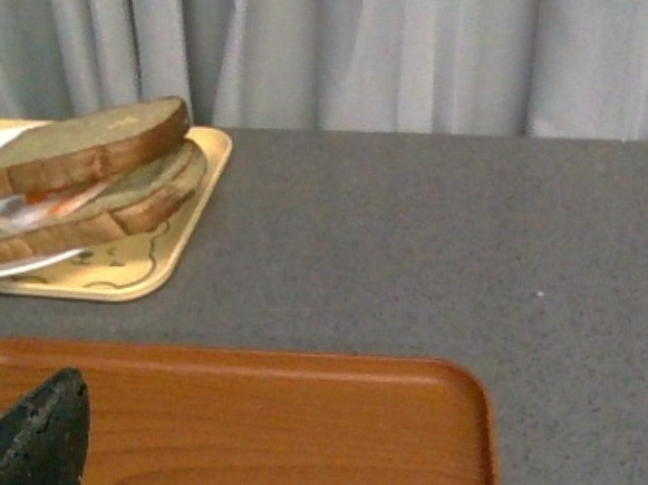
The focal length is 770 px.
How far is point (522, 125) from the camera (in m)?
0.68
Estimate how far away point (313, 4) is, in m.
0.63
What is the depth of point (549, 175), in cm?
62.0
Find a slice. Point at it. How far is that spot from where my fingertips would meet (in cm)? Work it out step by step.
Where the fingertips would meet: pixel (402, 393), depth ~ 10.0 cm
Slice: pixel (152, 192), depth ~ 47.1 cm
Forward = object depth - fingertip depth = 47.1 - 10.0 = 37.1 cm
Right of the fingertips ~ -12.5 cm
Down from the fingertips ~ -4.1 cm
Total distance = sqrt(forward**2 + right**2 + down**2) = sqrt(37.1**2 + (-12.5)**2 + (-4.1)**2) = 39.4 cm
